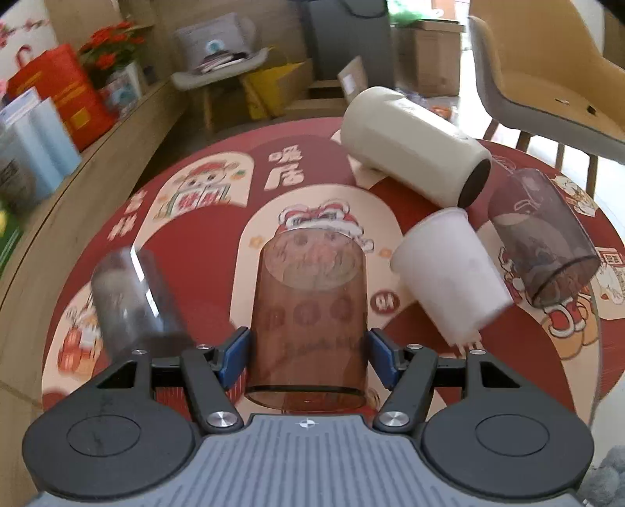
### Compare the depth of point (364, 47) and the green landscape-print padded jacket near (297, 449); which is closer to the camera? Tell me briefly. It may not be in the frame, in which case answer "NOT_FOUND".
NOT_FOUND

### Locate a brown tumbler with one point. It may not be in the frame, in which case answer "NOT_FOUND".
(309, 324)

